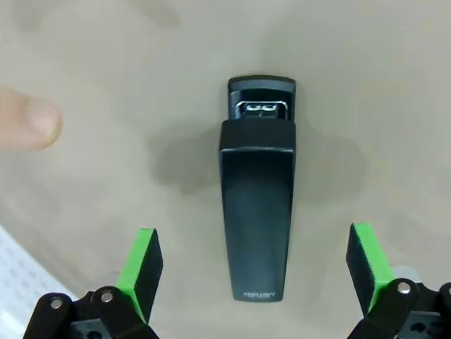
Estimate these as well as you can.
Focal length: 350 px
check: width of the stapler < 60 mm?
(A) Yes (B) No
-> A
